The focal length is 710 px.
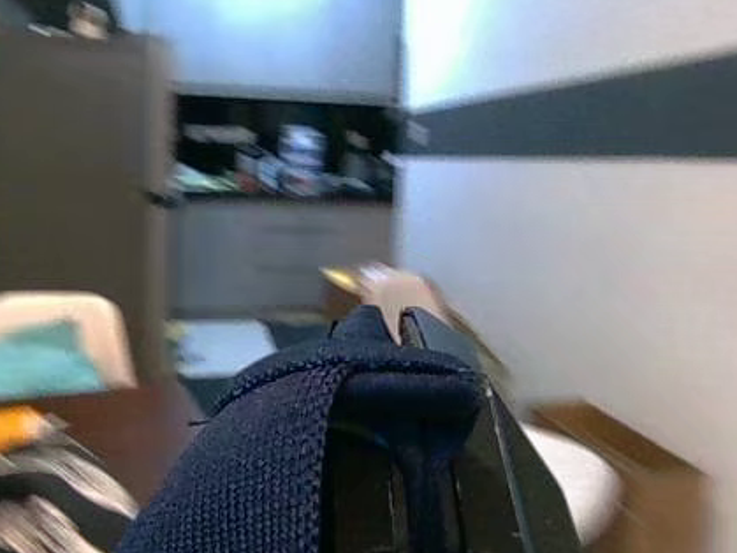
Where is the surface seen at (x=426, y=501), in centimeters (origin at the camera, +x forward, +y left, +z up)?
(7.2, -0.6, -2.2)

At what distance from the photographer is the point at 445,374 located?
0.255 ft

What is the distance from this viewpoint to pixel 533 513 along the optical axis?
0.242ft

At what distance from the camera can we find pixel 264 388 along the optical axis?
77 millimetres

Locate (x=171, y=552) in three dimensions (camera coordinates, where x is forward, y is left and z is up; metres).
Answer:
(0.067, 0.018, -0.026)

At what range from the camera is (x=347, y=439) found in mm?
75

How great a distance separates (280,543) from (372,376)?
20mm

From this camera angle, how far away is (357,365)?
0.08 m

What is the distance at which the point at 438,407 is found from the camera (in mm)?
76

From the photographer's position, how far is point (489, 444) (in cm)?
7.9

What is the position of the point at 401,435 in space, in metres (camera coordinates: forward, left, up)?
(0.076, -0.003, -0.016)

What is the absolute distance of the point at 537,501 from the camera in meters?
0.07

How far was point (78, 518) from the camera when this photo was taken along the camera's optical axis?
38.0 centimetres

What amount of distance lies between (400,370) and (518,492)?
0.02 meters
